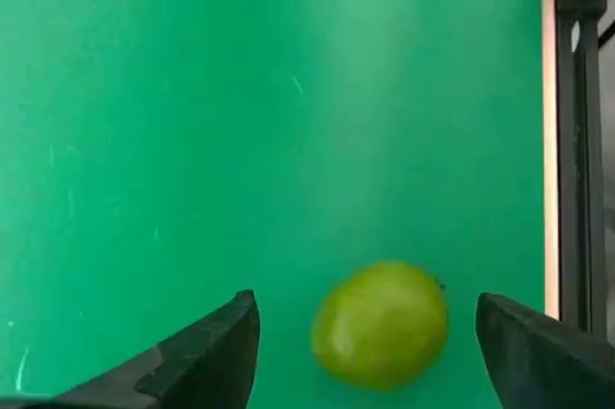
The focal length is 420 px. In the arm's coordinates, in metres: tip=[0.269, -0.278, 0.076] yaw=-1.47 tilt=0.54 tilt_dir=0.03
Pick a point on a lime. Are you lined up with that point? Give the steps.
Lime: pixel (380, 322)
Going straight down, the gripper lands at: (360, 311)
Gap right in the picture ≈ 0.006 m
Gap up in the picture ≈ -0.004 m
Picture right, in the arm's axes = (cos(yaw), sin(yaw)) = (cos(-1.47), sin(-1.47)) = (0.101, -0.995)
Picture up, in the arm's axes = (-sin(yaw), cos(yaw)) = (0.995, 0.101)
Move = gap right × picture right + gap up × picture up = 0.006 × (0.101, -0.995) + (-0.004) × (0.995, 0.101) = (-0.003, -0.006) m
Goal = tip + move = (0.269, -0.278) + (-0.003, -0.006) = (0.266, -0.284) m
Length of the move = √((-0.003)² + (-0.006)²) = 0.007 m
Lined up (within 0.02 m)? 0.007 < 0.02, so yes
